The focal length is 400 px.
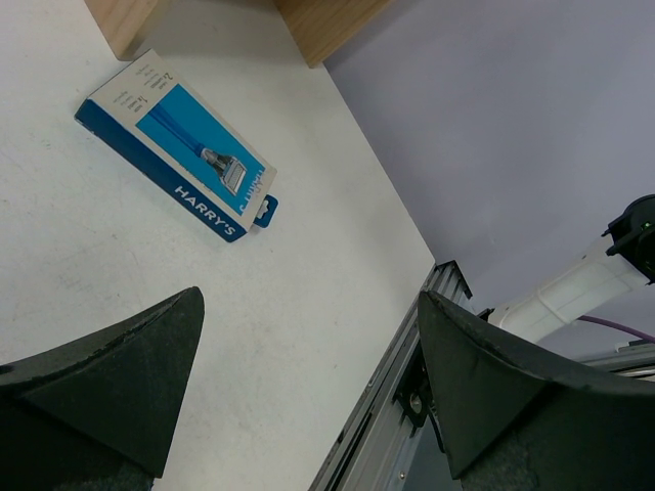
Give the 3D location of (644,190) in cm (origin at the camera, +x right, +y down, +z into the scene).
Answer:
(54.5, -10.1, 68.0)

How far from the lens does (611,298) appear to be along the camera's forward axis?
0.479 metres

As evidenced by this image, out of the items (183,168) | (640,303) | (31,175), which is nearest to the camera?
(31,175)

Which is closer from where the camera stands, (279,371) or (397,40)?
(279,371)

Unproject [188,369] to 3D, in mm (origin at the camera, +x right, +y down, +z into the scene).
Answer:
(-46, 40, 135)

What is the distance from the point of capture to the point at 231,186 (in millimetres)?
435

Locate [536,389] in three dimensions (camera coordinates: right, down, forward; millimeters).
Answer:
(35, 23, 66)

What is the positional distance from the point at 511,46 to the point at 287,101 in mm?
405

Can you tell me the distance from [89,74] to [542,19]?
2.225 feet

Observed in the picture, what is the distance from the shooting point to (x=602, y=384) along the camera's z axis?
0.211ft

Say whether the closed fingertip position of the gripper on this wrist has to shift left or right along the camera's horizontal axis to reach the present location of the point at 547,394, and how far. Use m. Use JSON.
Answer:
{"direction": "right", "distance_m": 0.040}

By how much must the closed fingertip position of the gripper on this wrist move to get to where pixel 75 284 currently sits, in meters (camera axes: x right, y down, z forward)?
(-0.193, 0.010, 0.166)

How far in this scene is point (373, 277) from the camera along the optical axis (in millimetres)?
641

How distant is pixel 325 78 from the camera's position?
2.509 feet

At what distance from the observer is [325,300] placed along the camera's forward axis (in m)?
0.537

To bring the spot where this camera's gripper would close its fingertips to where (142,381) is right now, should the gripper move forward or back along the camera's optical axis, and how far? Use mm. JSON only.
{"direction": "back", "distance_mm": 49}

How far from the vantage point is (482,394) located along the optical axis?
0.292 feet

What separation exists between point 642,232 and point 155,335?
49.5 cm

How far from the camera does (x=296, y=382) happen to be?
0.449m

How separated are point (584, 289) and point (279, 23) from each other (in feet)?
2.109

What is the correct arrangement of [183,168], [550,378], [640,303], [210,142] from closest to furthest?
[550,378]
[183,168]
[210,142]
[640,303]

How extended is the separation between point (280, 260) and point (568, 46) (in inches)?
23.29

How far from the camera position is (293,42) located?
718 millimetres

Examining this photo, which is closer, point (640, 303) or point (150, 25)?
point (150, 25)

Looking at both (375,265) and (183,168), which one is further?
(375,265)

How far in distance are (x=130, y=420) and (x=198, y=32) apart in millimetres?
565

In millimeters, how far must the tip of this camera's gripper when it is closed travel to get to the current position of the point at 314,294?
378
